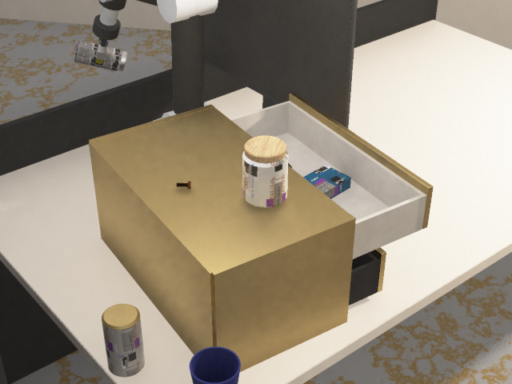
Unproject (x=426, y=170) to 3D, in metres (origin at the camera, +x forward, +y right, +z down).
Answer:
(2.015, 0.423, -0.052)

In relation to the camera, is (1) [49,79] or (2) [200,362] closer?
(2) [200,362]

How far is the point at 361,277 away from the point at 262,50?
0.72 m

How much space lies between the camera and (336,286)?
1.49 m

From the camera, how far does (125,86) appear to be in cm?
212.8

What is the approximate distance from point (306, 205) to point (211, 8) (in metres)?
0.57

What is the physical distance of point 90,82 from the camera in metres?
3.92

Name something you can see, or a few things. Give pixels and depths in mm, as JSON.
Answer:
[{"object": "can", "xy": [123, 340], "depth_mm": 1393}, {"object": "jar", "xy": [90, 55], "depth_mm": 2309}]

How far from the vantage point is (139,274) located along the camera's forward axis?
162.7cm

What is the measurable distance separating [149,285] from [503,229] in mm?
798

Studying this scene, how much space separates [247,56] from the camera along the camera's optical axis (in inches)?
81.93

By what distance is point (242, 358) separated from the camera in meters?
1.44

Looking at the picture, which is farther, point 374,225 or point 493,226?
point 493,226

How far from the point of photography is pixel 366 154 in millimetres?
1676

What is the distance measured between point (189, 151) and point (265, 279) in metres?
0.36

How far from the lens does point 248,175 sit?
1426 millimetres

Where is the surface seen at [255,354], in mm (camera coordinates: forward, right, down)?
(1458, -1, 292)

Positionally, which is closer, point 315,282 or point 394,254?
point 315,282
